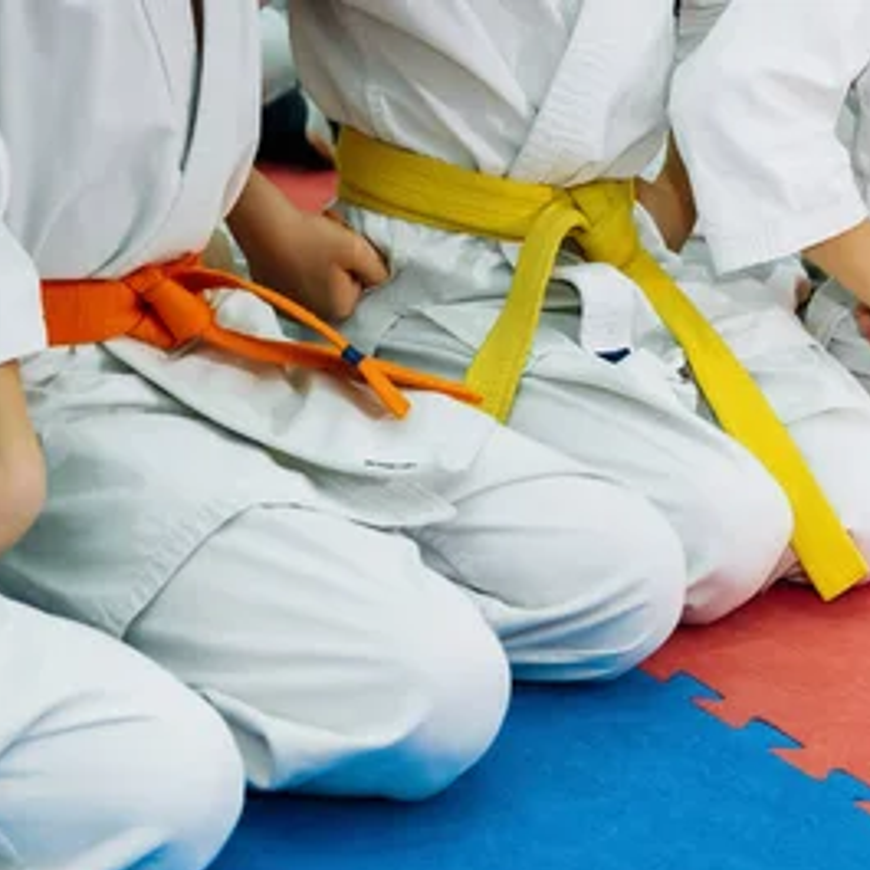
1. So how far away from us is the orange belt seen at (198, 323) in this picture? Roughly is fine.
Roughly 222 cm.
